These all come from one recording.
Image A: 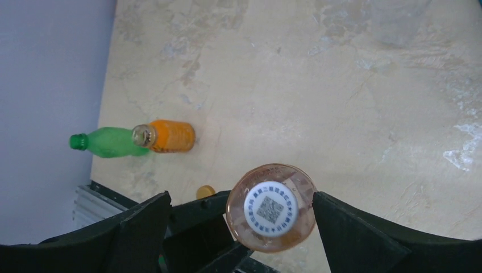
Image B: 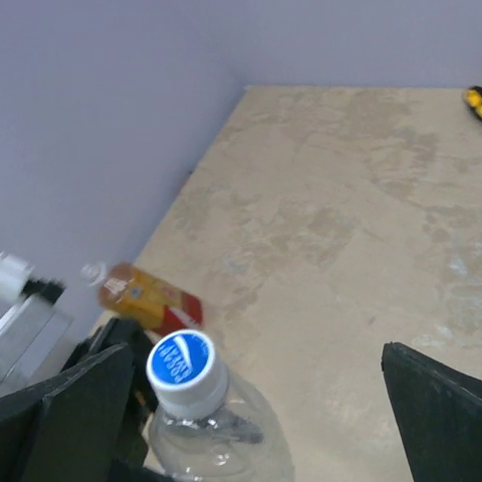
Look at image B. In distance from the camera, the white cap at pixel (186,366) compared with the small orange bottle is closer.
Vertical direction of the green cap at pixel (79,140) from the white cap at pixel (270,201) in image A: up
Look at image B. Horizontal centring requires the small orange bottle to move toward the right.
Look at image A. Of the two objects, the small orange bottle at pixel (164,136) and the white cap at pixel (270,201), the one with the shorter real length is the white cap.
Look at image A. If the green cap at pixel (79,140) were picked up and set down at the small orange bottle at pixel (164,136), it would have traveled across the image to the right.
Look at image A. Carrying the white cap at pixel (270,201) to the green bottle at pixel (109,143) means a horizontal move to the left in the frame.
